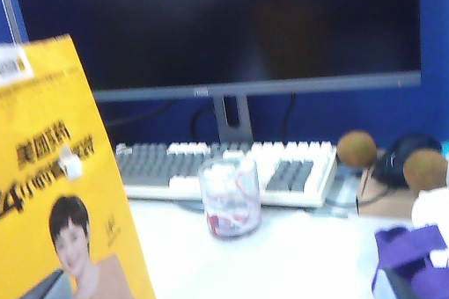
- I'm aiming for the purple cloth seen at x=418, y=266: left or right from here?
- Right
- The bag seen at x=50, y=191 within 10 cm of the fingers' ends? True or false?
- False
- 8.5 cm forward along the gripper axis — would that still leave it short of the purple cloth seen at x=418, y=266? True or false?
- True
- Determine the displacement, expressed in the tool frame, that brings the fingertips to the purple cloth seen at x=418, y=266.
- Right: 14.6 cm, then down: 21.9 cm, then forward: 17.9 cm
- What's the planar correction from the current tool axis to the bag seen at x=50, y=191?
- Left: 10.9 cm, then down: 6.9 cm
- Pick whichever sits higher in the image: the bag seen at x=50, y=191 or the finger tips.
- The bag seen at x=50, y=191
